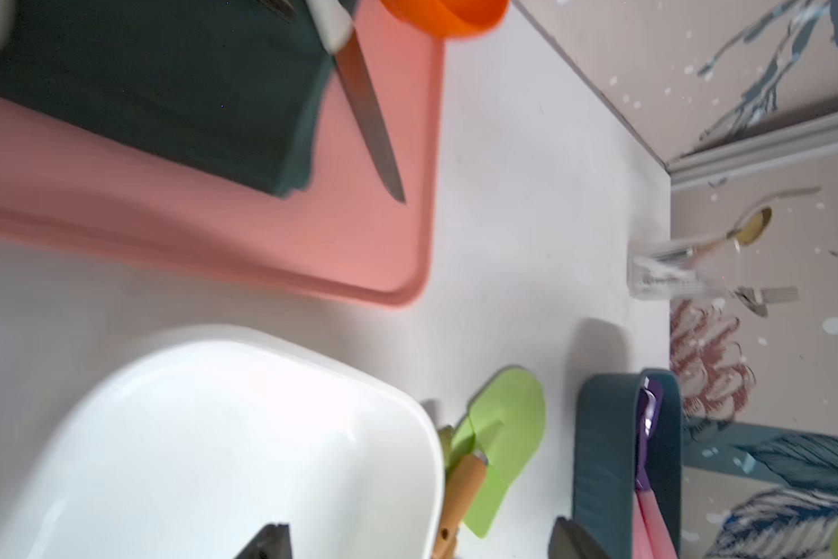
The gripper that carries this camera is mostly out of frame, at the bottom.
Is the separation between the knife and the tool tip below 38 cm? Write 1 for yes and 0 for no. 1
